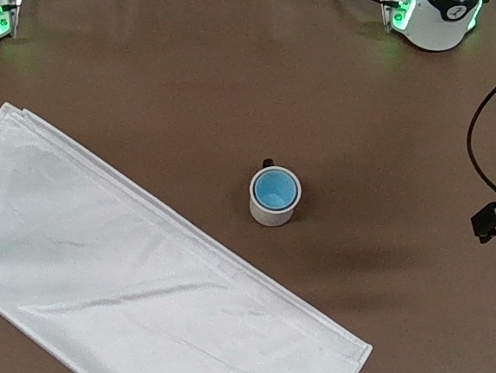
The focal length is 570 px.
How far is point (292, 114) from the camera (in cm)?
121.1
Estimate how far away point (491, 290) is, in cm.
107.0
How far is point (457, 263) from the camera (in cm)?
108.8
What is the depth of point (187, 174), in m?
1.164
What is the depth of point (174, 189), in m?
1.152
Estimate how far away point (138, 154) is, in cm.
118.3
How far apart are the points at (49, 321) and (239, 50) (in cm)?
69.9
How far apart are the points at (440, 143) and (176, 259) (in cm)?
59.5
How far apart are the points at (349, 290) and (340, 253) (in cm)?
7.8
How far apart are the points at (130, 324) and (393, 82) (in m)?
0.756
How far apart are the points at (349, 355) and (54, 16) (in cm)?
96.9
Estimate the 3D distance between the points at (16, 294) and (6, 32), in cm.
61.5
